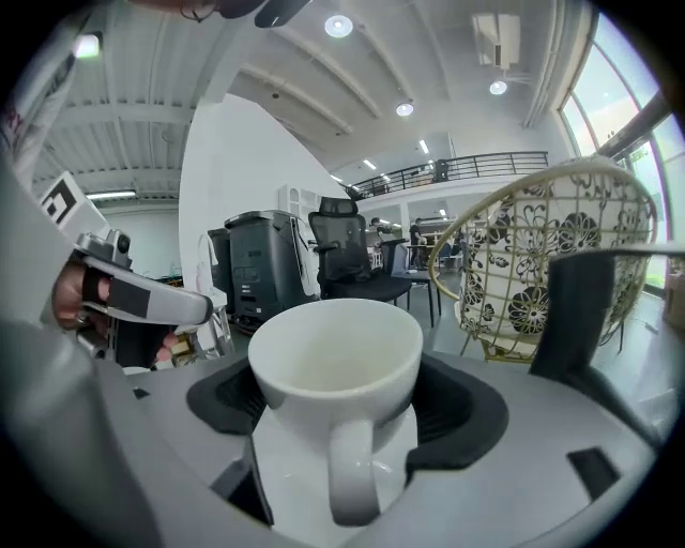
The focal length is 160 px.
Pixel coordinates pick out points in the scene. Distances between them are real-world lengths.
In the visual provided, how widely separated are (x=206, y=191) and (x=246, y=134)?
1.80 m

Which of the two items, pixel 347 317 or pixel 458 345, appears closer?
pixel 347 317

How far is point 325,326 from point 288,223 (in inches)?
53.35

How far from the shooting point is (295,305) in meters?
1.34

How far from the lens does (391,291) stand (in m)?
0.91

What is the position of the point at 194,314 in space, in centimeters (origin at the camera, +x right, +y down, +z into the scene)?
(-10.6, 3.1, 9.0)

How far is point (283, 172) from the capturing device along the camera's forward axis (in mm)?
2582

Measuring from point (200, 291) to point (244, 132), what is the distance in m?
2.72

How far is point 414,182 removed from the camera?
179.94 inches

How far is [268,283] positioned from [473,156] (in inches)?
236.74

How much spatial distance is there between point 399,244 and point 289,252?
35.23 inches

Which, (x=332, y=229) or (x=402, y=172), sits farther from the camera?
(x=402, y=172)

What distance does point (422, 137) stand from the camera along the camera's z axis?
3949mm

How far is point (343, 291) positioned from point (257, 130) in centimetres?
317.0

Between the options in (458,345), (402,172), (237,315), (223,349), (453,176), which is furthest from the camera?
(402,172)

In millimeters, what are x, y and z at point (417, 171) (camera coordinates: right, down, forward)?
(2540, -3284, 4579)

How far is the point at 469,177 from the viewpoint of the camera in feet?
11.88

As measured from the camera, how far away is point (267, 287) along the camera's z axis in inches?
46.09

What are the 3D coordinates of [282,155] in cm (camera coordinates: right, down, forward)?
(-109.9, -213.5, 253.1)

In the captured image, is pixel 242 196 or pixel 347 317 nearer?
pixel 347 317

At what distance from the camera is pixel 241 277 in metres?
1.23

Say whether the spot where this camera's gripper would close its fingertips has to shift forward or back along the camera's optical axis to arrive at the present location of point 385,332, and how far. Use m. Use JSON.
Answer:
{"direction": "back", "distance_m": 0.029}

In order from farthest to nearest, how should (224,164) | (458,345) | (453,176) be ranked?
(453,176)
(224,164)
(458,345)

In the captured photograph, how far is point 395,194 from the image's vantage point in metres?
5.03

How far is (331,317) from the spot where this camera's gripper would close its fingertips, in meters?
0.03

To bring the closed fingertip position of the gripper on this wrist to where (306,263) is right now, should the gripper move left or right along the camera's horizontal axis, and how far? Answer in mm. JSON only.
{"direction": "left", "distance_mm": 320}

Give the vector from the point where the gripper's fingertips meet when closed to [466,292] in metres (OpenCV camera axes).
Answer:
(0.225, -0.014, 0.134)
